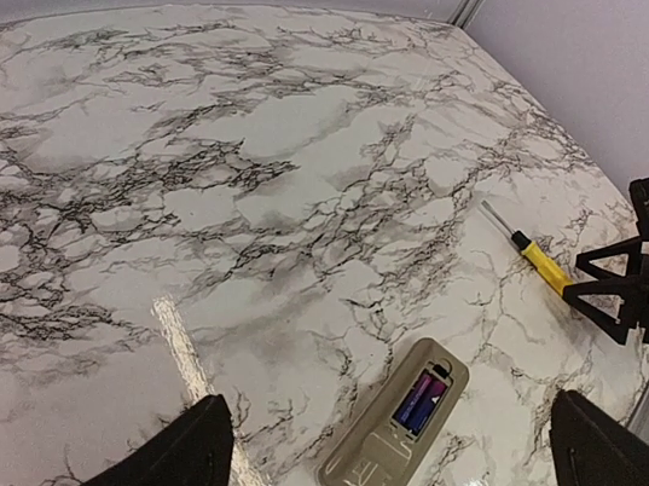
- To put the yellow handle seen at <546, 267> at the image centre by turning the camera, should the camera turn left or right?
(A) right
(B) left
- A
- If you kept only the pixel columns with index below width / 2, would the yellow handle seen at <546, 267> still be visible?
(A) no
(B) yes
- A
